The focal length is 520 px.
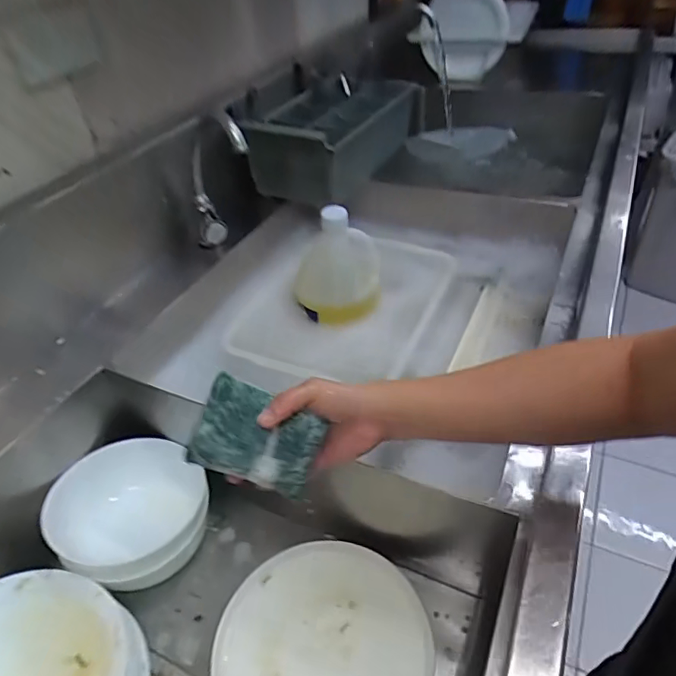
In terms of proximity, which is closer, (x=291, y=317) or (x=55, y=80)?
(x=55, y=80)

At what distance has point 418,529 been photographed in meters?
0.617

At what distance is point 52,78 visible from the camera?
2.171 feet

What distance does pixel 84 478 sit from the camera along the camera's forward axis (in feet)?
2.211

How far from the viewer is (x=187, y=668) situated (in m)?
0.587

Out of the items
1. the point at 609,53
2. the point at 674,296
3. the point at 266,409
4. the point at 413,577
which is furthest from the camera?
the point at 674,296

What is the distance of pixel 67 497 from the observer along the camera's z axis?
658 millimetres

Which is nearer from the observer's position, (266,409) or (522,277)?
(266,409)

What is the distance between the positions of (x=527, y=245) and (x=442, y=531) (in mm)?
539

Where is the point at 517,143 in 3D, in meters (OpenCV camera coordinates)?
(0.436, -0.471, 1.256)

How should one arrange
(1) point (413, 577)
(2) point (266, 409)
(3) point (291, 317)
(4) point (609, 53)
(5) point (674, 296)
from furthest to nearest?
(5) point (674, 296)
(4) point (609, 53)
(3) point (291, 317)
(1) point (413, 577)
(2) point (266, 409)

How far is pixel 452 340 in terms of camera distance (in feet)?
2.760

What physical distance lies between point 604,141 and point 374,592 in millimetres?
1062

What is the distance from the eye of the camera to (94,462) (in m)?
0.680

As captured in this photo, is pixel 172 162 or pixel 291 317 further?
pixel 291 317

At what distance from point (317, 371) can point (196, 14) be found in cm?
51.3

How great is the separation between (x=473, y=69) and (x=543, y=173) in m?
0.325

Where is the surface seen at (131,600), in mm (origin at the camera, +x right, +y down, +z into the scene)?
(-250, 318, 628)

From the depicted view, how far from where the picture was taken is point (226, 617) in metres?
0.588

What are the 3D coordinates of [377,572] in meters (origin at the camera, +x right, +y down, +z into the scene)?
(0.047, 0.279, 0.616)

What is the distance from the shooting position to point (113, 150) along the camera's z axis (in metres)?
0.768

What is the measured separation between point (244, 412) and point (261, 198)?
593 mm

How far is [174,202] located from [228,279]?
0.476ft
